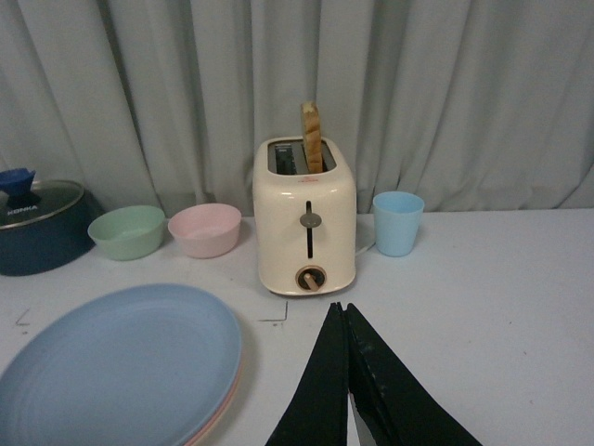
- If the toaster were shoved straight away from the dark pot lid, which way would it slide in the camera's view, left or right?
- Right.
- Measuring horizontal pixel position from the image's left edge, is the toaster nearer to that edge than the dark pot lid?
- No.
